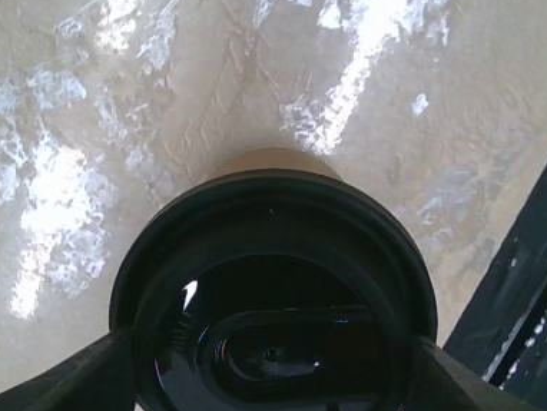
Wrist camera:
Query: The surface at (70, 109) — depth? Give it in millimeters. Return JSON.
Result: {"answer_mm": 230}
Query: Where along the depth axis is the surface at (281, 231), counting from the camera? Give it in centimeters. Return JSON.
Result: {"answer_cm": 13.0}
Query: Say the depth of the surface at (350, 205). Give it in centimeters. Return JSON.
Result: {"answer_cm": 13.7}
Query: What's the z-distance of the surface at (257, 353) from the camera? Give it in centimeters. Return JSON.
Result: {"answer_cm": 13.7}
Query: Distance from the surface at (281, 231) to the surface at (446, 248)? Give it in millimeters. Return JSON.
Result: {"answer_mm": 160}
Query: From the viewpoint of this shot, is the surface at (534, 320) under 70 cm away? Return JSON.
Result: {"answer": true}
